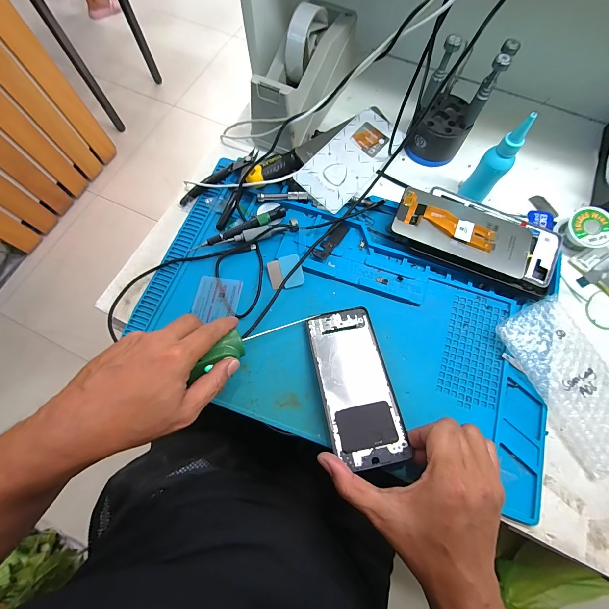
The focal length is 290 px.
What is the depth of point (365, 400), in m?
0.31
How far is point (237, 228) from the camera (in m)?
0.37
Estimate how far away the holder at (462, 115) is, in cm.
38.2
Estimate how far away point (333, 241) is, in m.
0.38
